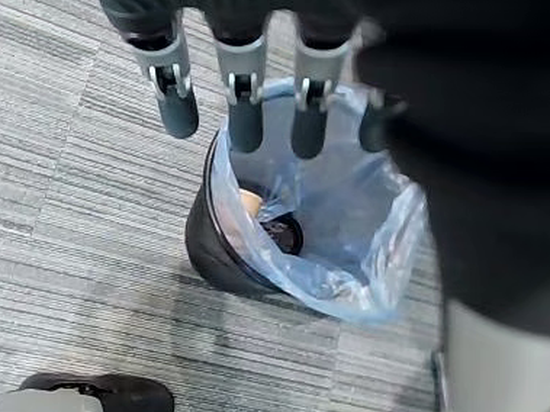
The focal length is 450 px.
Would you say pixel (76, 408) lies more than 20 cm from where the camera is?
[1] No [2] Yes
[2] Yes

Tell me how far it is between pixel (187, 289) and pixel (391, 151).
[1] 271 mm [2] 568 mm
[2] 568 mm

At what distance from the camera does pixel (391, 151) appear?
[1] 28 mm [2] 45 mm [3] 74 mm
[3] 74 mm

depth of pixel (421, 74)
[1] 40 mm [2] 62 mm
[2] 62 mm

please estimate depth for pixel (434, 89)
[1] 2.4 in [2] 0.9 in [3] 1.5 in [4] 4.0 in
[1] 2.4 in

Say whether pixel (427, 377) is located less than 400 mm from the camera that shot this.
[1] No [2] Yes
[1] No

